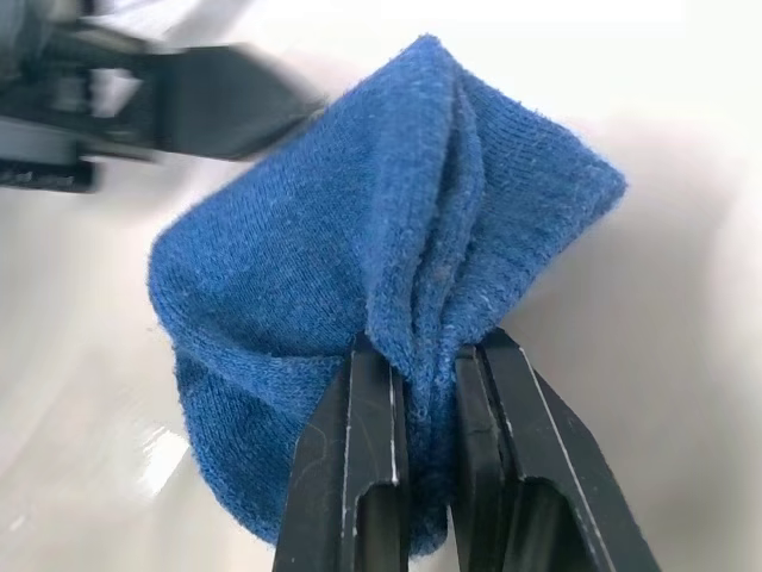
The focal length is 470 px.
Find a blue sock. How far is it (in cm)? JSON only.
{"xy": [406, 221], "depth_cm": 7.7}
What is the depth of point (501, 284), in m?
0.078
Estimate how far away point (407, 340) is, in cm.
7.2
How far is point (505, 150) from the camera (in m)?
0.088
